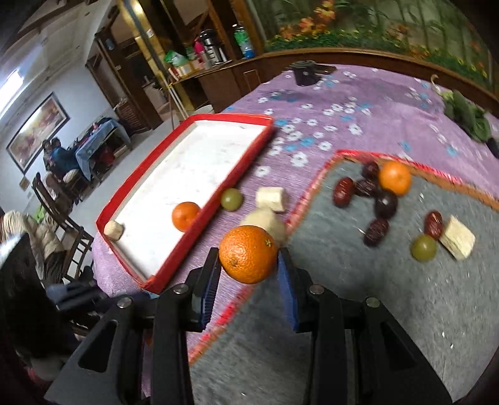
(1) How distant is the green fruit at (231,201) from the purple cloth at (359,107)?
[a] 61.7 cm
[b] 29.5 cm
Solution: b
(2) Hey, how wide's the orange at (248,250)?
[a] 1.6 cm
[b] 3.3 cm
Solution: b
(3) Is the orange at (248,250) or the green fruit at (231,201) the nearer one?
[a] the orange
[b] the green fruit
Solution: a
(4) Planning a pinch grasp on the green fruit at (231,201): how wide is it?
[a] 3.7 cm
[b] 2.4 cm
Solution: b
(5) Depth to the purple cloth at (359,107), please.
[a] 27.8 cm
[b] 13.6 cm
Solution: a
